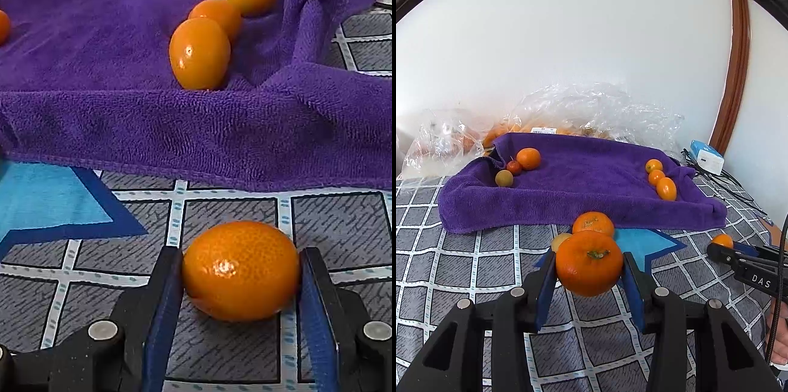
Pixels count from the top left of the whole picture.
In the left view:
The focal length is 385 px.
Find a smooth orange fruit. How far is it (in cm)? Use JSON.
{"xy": [239, 270], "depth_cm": 10.1}
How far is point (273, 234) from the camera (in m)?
0.110
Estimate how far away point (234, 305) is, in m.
0.102
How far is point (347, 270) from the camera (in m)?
0.126
